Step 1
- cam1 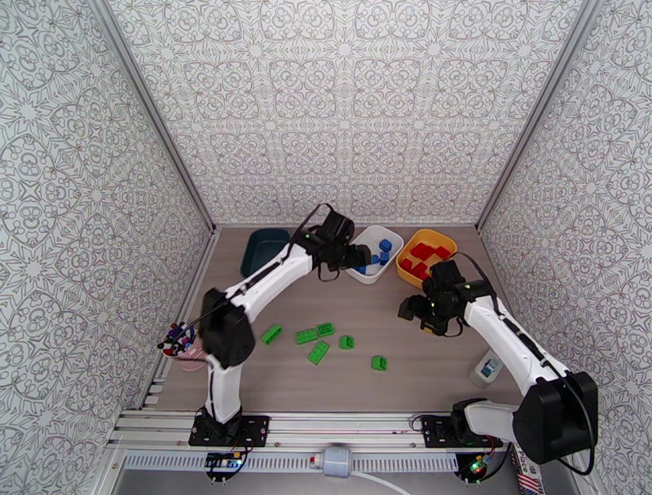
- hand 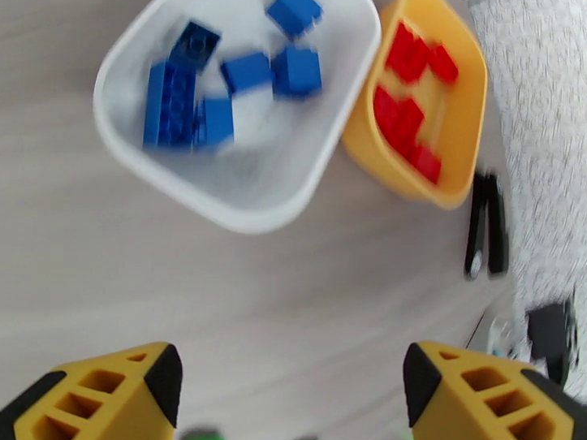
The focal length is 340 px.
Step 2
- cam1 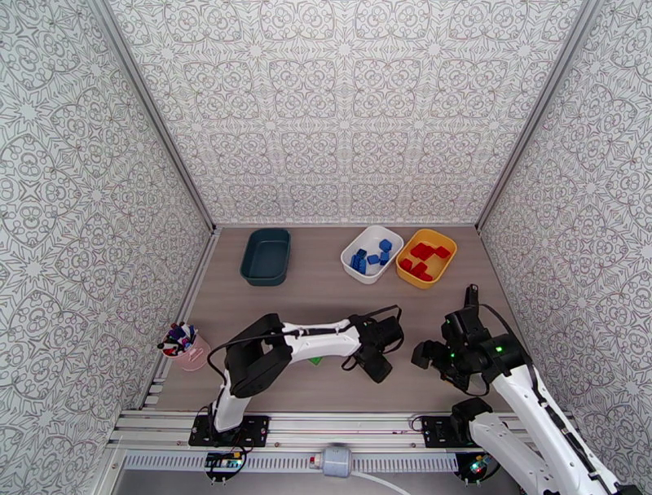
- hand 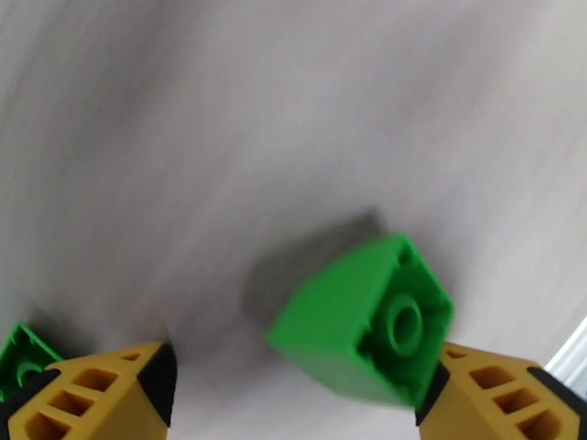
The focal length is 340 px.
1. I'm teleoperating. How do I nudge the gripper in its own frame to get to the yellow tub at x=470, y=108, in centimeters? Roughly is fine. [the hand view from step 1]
right 23, up 2 and forward 31
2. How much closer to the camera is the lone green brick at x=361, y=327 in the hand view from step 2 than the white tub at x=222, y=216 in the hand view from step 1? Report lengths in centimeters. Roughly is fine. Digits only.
15
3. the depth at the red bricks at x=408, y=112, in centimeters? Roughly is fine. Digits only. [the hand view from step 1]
33
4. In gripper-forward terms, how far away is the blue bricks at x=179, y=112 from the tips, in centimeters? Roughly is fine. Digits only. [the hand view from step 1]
18
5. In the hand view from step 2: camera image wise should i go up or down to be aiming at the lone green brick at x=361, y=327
up
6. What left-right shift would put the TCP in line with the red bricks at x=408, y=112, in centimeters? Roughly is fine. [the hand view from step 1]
right 13
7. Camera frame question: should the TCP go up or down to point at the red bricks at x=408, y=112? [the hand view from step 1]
up
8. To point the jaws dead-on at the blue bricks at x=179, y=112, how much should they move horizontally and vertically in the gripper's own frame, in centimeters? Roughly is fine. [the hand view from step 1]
left 8 and up 3
